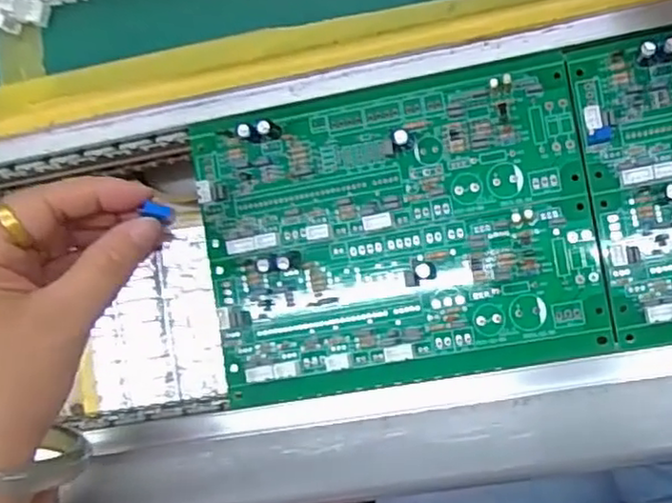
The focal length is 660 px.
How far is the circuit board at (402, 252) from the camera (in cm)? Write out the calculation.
Endpoints: (209, 267), (589, 202)
Real size ≈ 17.6 cm
Size in the image = √((589 − 209)² + (267 − 202)²) = 386 px
Depth = focal length × real size / size in the image = 660 × 17.6 / 386 = 30.1 cm
